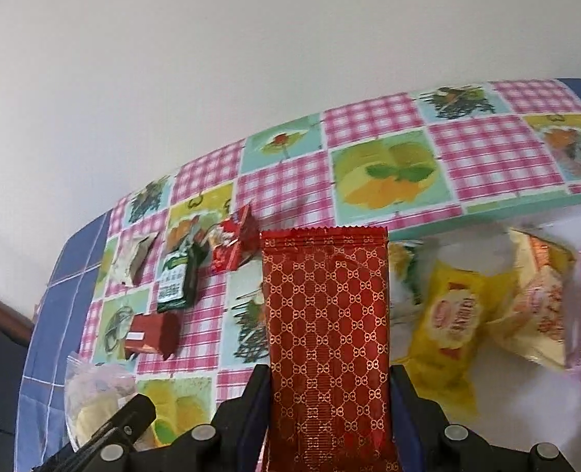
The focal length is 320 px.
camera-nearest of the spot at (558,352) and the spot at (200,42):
The spot at (558,352)
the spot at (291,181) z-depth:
0.377 m
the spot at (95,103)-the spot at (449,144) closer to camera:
The spot at (449,144)
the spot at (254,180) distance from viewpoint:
0.407 m
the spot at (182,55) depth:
0.386 m
